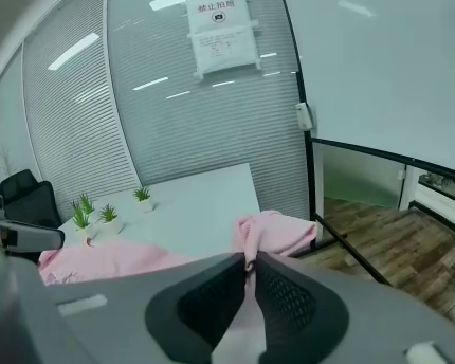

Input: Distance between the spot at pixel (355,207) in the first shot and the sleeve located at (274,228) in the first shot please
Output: From the spot at pixel (355,207) in the first shot to the sleeve located at (274,228) in the first shot it is 66.5 inches.
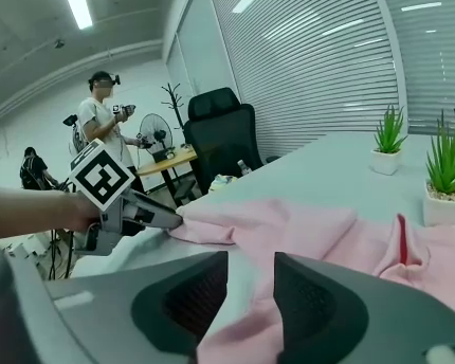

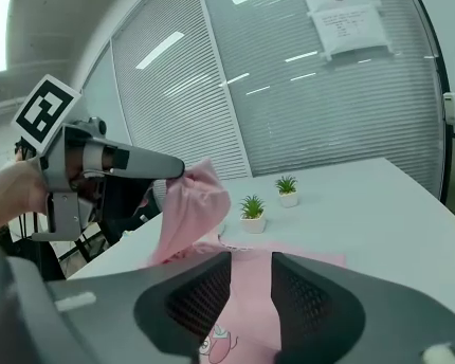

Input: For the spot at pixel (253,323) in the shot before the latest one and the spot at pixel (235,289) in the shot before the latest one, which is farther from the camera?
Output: Between the spot at pixel (253,323) in the shot before the latest one and the spot at pixel (235,289) in the shot before the latest one, the more distant from the lens is the spot at pixel (235,289) in the shot before the latest one.
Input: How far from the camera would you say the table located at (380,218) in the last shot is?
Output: The camera is separated from the table located at (380,218) in the last shot by 9.5 inches.
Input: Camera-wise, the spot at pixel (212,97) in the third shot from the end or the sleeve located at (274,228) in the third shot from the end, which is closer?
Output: Looking at the spot at pixel (212,97) in the third shot from the end and the sleeve located at (274,228) in the third shot from the end, what sits nearer the lens is the sleeve located at (274,228) in the third shot from the end.
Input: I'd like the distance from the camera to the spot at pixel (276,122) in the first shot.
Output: The estimated depth of the spot at pixel (276,122) in the first shot from the camera is 32.1 inches.
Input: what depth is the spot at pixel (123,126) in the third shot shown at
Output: The depth of the spot at pixel (123,126) in the third shot shown is 56.4 inches.
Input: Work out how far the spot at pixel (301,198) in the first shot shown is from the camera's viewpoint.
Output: Measured from the camera, the spot at pixel (301,198) in the first shot shown is 38.2 inches away.
